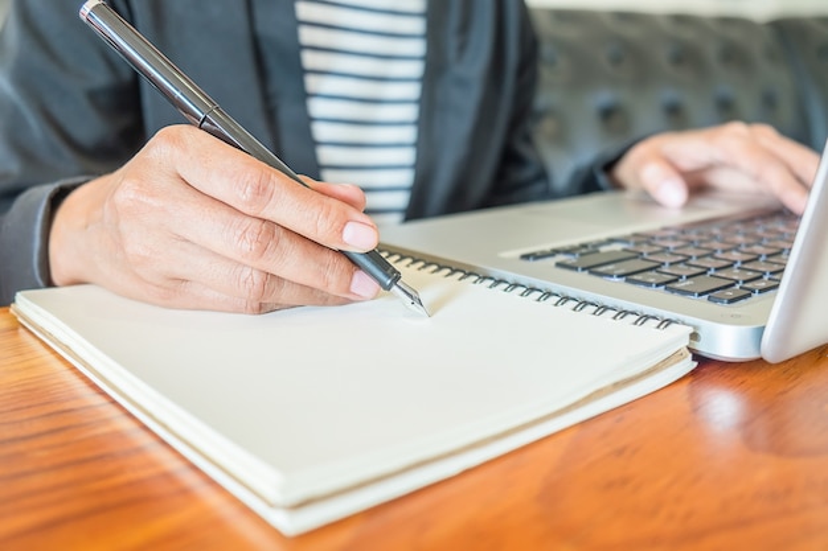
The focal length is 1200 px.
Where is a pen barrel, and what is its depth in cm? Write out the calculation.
Position in the image: (267, 157)
Opposite edges: (209, 112), (394, 282)
Apparent span = √((394 − 209)² + (282 − 112)²) = 251 px
Physical span ≈ 8.5 cm
Distance = focal length × physical span / apparent span = 1200 × 8.5 / 251 = 40.6 cm
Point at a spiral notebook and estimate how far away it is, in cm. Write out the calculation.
Position in the image: (356, 385)
Opposite edges: (28, 327), (689, 369)
Apparent span = √((689 − 28)² + (369 − 327)²) = 662 px
Physical span ≈ 19.4 cm
Distance = focal length × physical span / apparent span = 1200 × 19.4 / 662 = 35.2 cm
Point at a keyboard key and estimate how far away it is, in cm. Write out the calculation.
Position in the image: (595, 259)
Opposite edges: (557, 266), (636, 254)
Apparent span = √((636 − 557)² + (266 − 254)²) = 80 px
Physical span ≈ 3.0 cm
Distance = focal length × physical span / apparent span = 1200 × 3.0 / 80 = 45.0 cm
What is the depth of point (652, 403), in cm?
35.8
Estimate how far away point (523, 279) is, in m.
0.431
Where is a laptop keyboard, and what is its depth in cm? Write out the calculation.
Position in the image: (689, 258)
Opposite edges: (523, 258), (790, 250)
Apparent span = √((790 − 523)² + (258 − 250)²) = 267 px
Physical span ≈ 10.2 cm
Distance = focal length × physical span / apparent span = 1200 × 10.2 / 267 = 45.8 cm
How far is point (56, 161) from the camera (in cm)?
58.1
